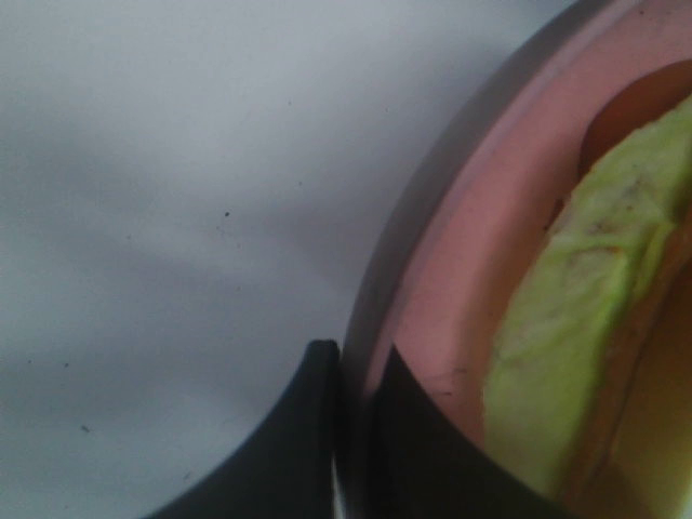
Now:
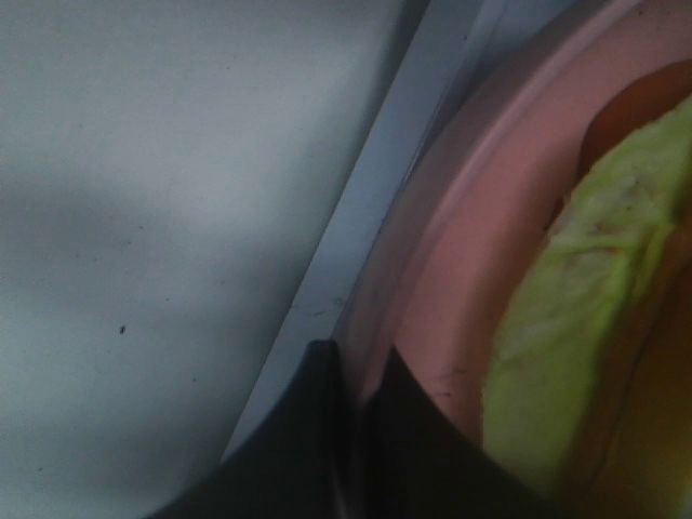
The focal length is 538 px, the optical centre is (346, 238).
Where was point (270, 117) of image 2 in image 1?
out of view
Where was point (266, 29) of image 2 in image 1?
out of view
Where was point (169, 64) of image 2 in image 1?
out of view
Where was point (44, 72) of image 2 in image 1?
out of view
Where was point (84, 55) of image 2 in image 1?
out of view
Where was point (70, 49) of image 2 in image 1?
out of view
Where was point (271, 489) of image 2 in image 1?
on the gripper
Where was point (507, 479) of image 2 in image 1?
on the gripper
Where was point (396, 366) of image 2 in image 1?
on the gripper
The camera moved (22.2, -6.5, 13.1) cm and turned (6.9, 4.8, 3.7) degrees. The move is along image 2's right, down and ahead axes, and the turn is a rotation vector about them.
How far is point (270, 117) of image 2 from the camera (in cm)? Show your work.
Match in image 1: out of view, so can't triangulate
Estimated depth ≈ 19.1 cm
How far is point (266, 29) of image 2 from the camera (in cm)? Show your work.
Match in image 1: out of view, so can't triangulate
Estimated depth ≈ 18.3 cm
